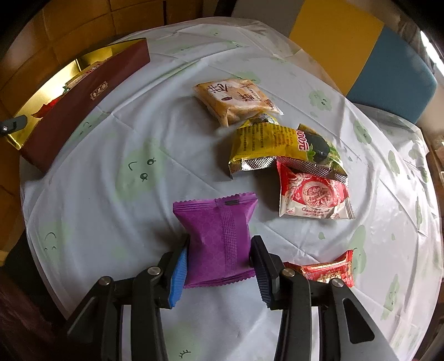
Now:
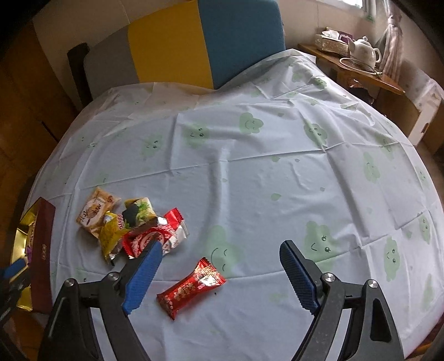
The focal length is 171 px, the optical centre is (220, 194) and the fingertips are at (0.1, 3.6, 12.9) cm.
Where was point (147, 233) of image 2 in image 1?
[317, 181]
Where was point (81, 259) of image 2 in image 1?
[165, 132]
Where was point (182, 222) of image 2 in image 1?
[347, 199]
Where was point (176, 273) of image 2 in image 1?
[317, 248]
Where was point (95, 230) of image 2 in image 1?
[232, 116]
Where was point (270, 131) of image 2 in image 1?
[402, 184]
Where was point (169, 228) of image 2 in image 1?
[338, 194]
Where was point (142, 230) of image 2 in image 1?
[316, 172]
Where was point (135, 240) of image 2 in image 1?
[301, 176]
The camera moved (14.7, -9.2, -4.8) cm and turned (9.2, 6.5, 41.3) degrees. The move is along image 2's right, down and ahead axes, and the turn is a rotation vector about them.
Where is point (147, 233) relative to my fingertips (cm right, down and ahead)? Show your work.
In image 1: (317, 181)
Lens distortion: too large to triangulate
Depth ~ 20.0 cm
Right of the camera ~ -9.4 cm
Down from the camera ~ 5.1 cm
Offset = (right, down, depth) - fingertips = (-9.4, 5.1, 20.0) - (0.1, 3.6, 12.9) = (-9.5, 1.5, 7.1) cm
If I closed now, would that point be between the fingertips? no
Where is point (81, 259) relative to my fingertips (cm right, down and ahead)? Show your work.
In image 1: (165, 132)
Lens distortion: too large to triangulate
Depth ~ 20.4 cm
Right of the camera ~ -23.9 cm
Down from the camera ~ 11.2 cm
Offset = (right, down, depth) - fingertips = (-23.9, 11.2, 20.4) - (0.1, 3.6, 12.9) = (-24.0, 7.6, 7.5) cm
If I closed now, would that point be between the fingertips? no
